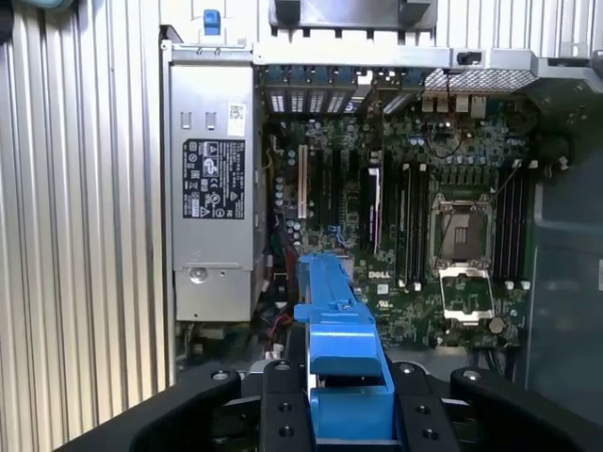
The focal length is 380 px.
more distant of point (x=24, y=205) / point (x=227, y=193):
Point (x=24, y=205).
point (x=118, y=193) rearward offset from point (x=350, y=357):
37 cm.
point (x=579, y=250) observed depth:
39 cm.
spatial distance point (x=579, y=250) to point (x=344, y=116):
30 cm.
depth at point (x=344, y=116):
45 cm.
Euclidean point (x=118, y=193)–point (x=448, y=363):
48 cm.
